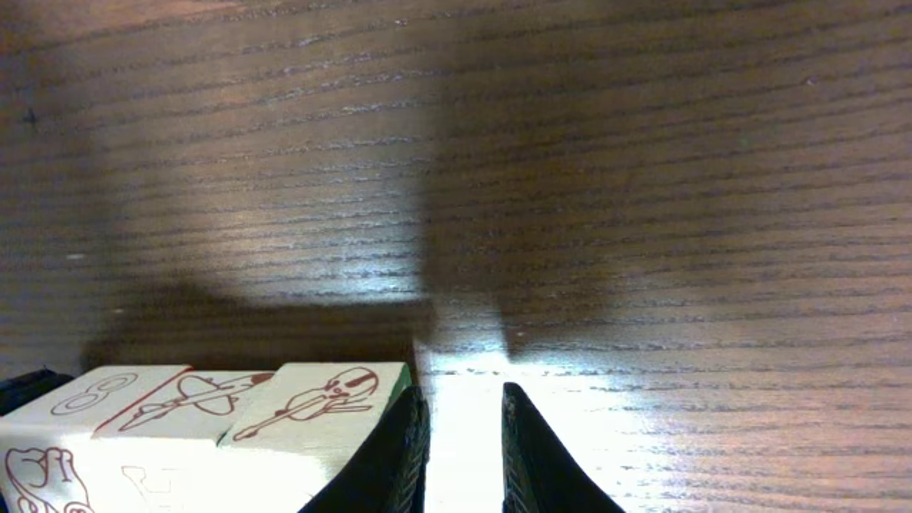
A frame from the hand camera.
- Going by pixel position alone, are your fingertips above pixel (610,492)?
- yes
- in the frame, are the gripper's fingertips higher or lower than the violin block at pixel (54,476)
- higher
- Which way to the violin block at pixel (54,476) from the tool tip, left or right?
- left
